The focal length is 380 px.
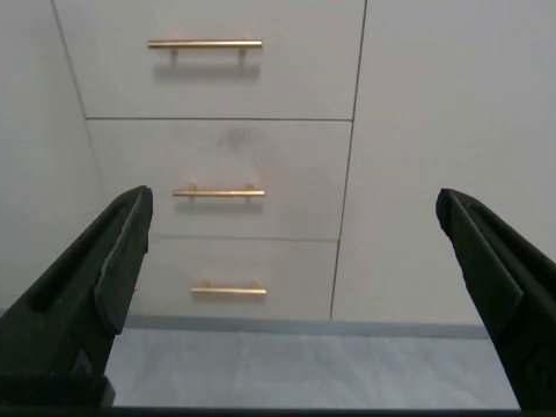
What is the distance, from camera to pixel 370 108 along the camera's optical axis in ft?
1.935

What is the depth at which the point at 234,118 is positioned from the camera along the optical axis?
592 mm

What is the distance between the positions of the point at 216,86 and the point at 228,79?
22 millimetres

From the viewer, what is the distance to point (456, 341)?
88.7 centimetres

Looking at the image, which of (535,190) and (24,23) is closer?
(24,23)

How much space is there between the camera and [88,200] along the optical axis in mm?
679

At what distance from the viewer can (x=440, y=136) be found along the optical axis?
619mm

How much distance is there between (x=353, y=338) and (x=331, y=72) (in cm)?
61.0

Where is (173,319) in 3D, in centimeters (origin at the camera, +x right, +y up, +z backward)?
(-25.1, -26.4, -89.6)

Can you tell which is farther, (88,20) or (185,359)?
(185,359)

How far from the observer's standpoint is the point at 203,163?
0.636m

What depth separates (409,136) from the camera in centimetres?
61.8

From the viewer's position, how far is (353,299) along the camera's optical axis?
2.750 ft

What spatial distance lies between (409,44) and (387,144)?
0.506ft

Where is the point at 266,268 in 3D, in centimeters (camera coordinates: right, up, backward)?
(-2.3, -12.3, -78.3)

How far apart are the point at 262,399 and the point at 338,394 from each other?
0.162 m

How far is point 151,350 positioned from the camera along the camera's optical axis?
0.861 metres

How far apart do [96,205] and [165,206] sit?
0.128 meters

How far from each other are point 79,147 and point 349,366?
0.700 m

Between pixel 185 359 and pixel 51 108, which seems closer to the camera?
pixel 51 108

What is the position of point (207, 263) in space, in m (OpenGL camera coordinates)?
(-0.144, -0.113, -0.775)
